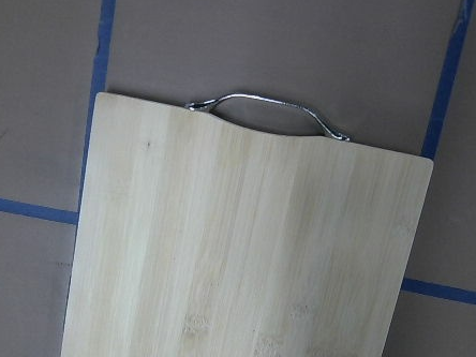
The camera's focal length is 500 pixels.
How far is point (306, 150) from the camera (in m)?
0.347
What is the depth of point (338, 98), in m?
0.350
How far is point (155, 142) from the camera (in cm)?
35.4
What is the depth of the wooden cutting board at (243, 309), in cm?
37.6
